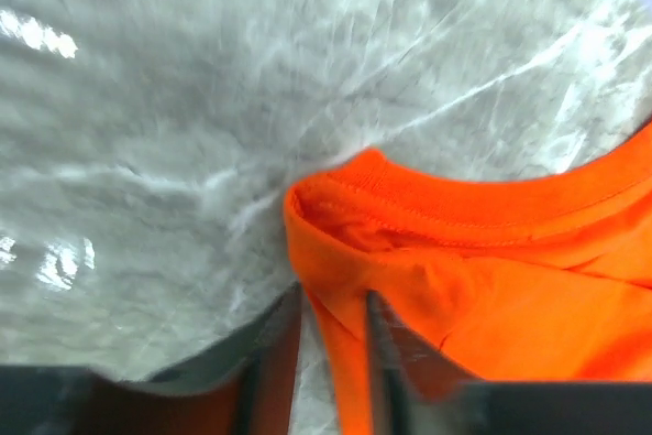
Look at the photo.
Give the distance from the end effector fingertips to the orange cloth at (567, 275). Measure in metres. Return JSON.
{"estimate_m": 0.126}
